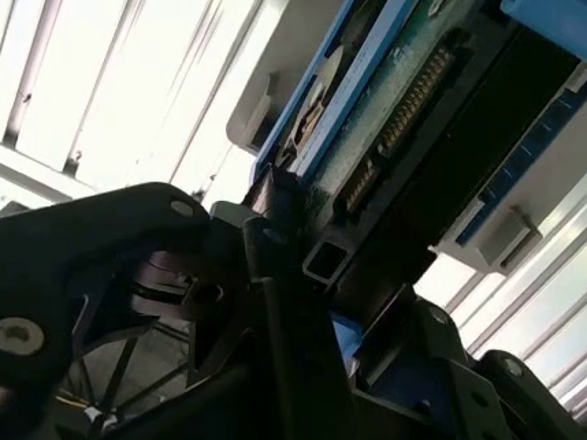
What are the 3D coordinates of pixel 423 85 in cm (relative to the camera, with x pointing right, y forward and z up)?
(2.5, 10.7, 2.6)

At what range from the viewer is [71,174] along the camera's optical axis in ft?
1.182

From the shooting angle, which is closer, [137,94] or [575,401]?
[137,94]

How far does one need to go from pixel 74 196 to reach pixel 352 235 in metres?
0.295

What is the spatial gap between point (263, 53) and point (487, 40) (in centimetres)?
23.0

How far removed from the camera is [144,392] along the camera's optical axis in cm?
118.9

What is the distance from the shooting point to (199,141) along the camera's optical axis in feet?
1.134

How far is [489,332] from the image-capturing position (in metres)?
0.412

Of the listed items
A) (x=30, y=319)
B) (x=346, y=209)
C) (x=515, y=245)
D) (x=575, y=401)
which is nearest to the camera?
(x=30, y=319)

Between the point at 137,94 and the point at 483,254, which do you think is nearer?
the point at 137,94

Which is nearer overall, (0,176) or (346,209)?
(346,209)

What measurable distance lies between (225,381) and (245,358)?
0.012 meters

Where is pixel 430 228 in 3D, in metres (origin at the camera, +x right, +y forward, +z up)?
(0.029, 0.114, -0.002)

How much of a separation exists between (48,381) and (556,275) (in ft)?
1.276

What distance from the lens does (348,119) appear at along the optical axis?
14.2 centimetres

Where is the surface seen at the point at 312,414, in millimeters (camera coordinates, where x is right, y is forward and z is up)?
(3, 72, -26)

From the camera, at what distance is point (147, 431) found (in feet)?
0.218

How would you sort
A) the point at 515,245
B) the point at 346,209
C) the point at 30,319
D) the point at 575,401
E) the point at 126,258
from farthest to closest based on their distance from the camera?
the point at 575,401 > the point at 515,245 > the point at 346,209 > the point at 126,258 > the point at 30,319

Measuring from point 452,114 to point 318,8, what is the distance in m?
0.217

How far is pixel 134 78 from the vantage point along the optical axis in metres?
0.328

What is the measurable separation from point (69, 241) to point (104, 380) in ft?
4.796

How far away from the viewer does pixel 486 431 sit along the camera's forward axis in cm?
8.5

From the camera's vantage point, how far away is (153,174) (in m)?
0.357
